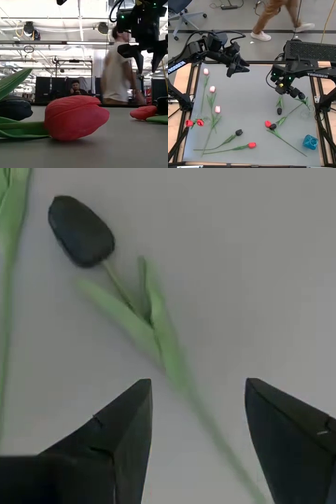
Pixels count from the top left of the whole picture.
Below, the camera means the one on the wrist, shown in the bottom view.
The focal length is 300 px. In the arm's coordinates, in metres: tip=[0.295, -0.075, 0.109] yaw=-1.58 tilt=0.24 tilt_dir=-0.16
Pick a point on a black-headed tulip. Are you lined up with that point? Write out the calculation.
Black-headed tulip: pixel (82, 232)
Where the gripper would land: (177, 344)
Gap right in the picture ~ -0.062 m
Gap up in the picture ~ 0.074 m
Picture right, in the arm's axes = (cos(yaw), sin(yaw)) = (cos(-1.58), sin(-1.58)) = (-0.009, -1.000)
Picture up, in the arm's axes = (-sin(yaw), cos(yaw)) = (1.000, -0.009)
Move = gap right * picture right + gap up * picture up = -0.062 * (-0.009, -1.000) + 0.074 * (1.000, -0.009) = (0.075, 0.061) m
Target = tip + move = (0.295, -0.075) + (0.075, 0.061) = (0.370, -0.014) m
Length of the move = sqrt(0.075**2 + 0.061**2) = 0.097 m
Lined up (within 0.02 m)? 0.097 >= 0.02, so no
